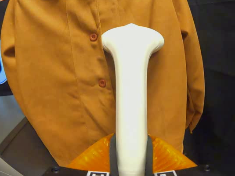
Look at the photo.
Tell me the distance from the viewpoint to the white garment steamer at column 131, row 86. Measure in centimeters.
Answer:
13.3 centimeters
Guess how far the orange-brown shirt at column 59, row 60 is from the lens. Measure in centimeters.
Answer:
26.0 centimeters
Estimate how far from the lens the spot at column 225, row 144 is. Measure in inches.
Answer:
21.4 inches
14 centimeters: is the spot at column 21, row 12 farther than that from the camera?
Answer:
Yes
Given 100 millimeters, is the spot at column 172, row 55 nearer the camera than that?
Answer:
No
